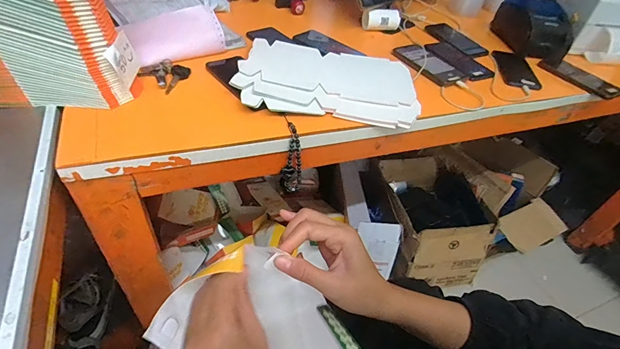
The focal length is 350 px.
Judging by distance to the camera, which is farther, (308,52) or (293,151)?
(308,52)

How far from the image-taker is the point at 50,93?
0.507 m

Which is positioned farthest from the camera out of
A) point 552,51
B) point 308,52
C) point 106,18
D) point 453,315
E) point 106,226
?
point 552,51

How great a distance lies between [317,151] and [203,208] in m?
0.581

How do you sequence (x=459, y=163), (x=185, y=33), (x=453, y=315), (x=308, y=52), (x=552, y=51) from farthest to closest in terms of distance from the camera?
(x=459, y=163) → (x=552, y=51) → (x=308, y=52) → (x=185, y=33) → (x=453, y=315)

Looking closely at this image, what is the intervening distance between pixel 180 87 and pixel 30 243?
0.328 meters

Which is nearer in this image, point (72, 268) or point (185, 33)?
point (185, 33)

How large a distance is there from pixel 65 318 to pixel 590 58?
1.544 m

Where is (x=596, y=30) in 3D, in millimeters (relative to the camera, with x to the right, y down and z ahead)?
(727, -366, 881)

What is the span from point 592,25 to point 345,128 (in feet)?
2.563

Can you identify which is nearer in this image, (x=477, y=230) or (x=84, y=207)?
(x=84, y=207)

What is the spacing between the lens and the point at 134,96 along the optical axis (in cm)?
56.0

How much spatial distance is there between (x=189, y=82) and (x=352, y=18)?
23.72 inches

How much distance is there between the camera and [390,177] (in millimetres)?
1263

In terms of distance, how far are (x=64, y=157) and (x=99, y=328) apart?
0.725 m

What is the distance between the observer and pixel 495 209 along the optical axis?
3.523ft

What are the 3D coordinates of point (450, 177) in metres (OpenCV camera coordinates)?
(0.500, 0.011, 1.234)

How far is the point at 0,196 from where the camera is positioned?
0.419 metres

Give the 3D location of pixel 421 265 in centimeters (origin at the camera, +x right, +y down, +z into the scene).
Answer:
(33.3, 27.2, 103.5)

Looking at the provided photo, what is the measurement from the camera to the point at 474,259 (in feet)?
3.490

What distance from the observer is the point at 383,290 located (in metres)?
0.328

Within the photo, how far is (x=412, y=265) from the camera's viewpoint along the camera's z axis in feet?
3.400

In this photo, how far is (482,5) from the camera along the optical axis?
1.090 m
